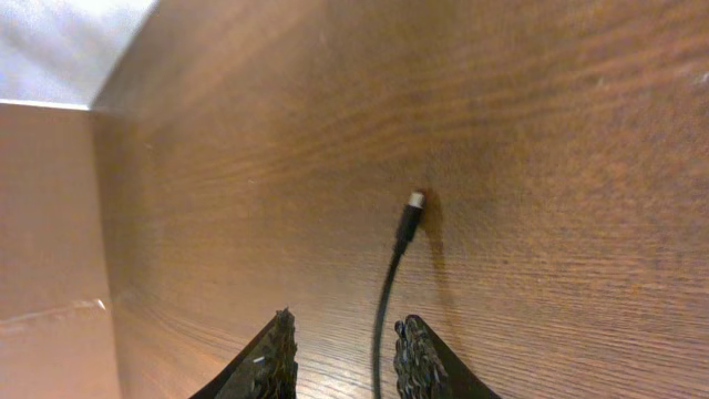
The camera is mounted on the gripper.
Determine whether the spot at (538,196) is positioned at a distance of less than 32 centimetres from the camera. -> Yep.
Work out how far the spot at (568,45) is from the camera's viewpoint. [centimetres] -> 13.6
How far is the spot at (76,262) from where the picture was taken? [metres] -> 0.728
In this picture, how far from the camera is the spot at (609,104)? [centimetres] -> 12.8
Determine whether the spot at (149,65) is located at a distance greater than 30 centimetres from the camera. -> Yep.
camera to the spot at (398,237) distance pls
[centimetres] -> 19.6
